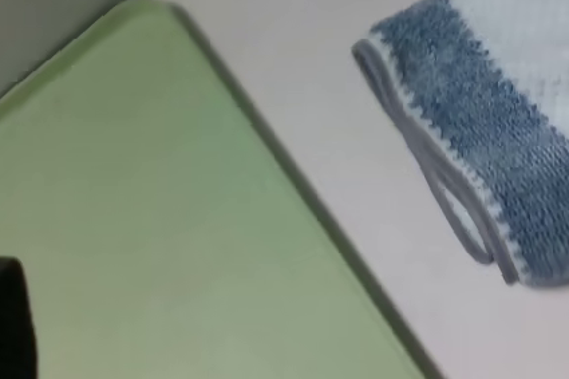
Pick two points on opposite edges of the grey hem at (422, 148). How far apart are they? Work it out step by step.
True size ≈ 14.6 cm
Edges: (354, 46), (512, 283)
Size in the image = √((512 − 354)² + (283 − 46)²) = 285 px
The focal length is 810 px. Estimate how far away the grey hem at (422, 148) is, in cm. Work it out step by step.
Distance = focal length × true size / size in the image = 810 × 14.6 / 285 = 41.5 cm
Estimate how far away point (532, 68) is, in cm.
39.6
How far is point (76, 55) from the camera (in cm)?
56.9
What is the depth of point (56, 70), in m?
0.571
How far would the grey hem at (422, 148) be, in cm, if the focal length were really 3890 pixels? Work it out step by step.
Distance = focal length × true size / size in the image = 3890 × 14.6 / 285 = 199.3 cm
